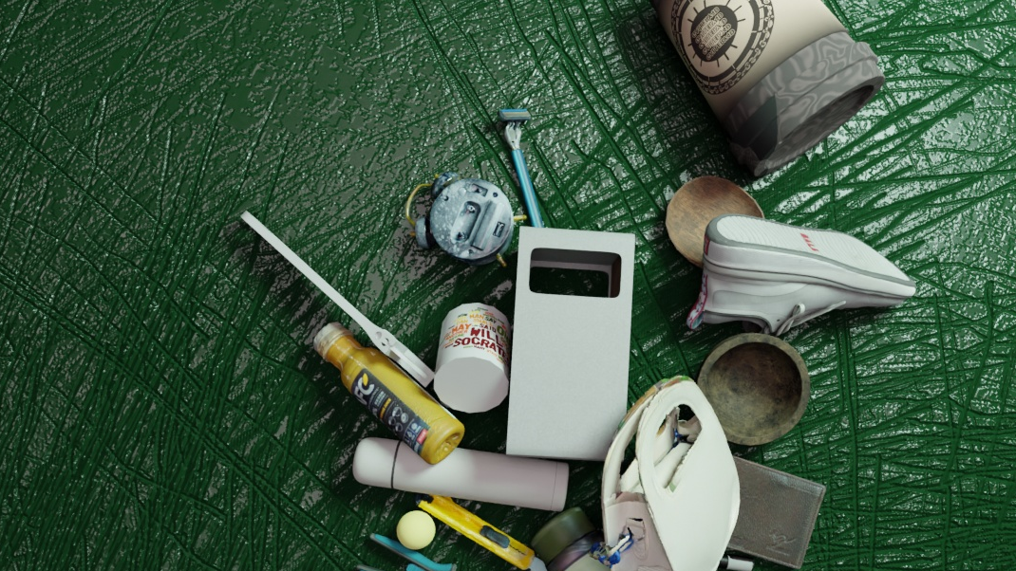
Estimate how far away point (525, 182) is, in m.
0.959
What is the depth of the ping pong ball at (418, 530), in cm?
92.2
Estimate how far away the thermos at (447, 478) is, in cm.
92.3
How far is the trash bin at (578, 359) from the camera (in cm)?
90.9
